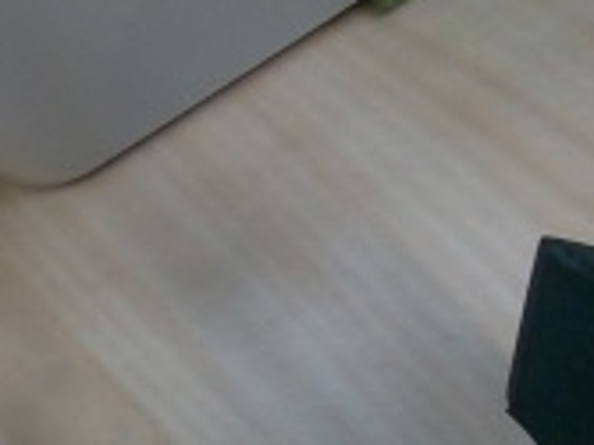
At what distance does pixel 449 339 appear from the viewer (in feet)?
0.514

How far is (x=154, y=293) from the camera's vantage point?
5.95 inches

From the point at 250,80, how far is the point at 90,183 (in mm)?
48

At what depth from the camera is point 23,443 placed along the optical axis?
0.428 feet

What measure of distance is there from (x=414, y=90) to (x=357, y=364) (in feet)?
0.237

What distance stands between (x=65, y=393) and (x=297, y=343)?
4.5 centimetres

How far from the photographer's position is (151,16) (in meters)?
0.139

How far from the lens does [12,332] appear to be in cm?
14.1

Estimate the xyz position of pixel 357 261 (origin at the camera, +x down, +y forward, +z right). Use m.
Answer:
(0.008, 0.163, 0.011)

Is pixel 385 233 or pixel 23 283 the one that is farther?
pixel 385 233

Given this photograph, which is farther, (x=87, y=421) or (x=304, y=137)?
(x=304, y=137)

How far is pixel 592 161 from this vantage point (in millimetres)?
187

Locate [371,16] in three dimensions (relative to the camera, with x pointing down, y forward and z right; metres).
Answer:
(-0.052, 0.204, 0.017)

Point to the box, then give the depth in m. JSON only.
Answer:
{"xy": [90, 16], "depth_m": 0.126}

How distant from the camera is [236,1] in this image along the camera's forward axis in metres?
0.157

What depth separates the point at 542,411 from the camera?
0.097 metres

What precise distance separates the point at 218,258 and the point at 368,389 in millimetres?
39

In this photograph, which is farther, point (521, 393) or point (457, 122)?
point (457, 122)
